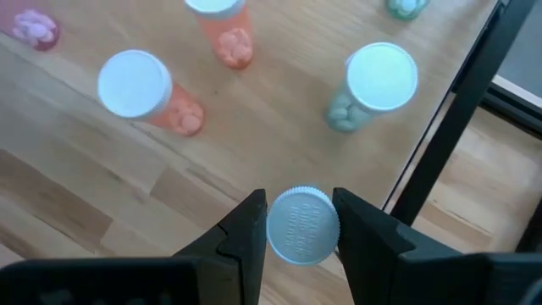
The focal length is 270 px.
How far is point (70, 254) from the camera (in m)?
0.301
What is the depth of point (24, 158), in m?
0.311
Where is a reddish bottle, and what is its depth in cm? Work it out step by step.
Position in the image: (141, 97)
Edge pixels: (145, 120), (161, 62)
Apparent size = sqrt((161 - 145)^2 + (120 - 62)^2) = 60 px
True size: about 2.3 cm
Distance from the camera = focal length * true size / apparent size = 270 * 2.3 / 60 = 10.3 cm
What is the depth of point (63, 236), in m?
0.303
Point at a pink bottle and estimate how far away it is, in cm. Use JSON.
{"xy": [221, 13], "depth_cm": 10.5}
